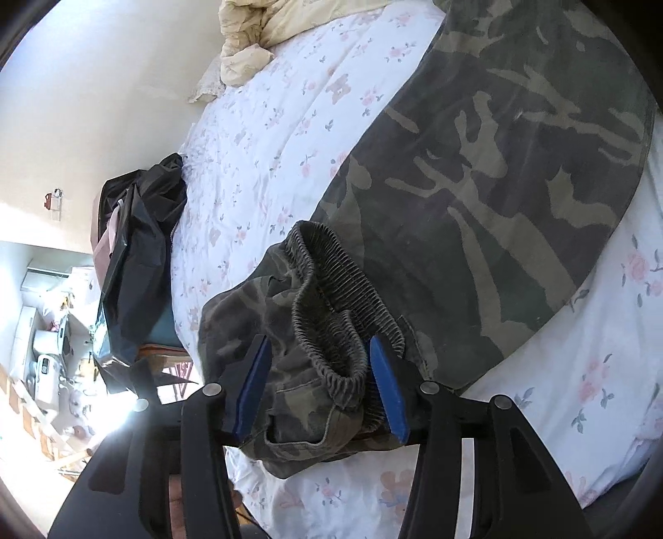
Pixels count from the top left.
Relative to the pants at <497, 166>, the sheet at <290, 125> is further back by 24.3 cm.
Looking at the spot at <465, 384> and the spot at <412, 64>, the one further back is the spot at <412, 64>.
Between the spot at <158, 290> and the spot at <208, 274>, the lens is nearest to the spot at <208, 274>.
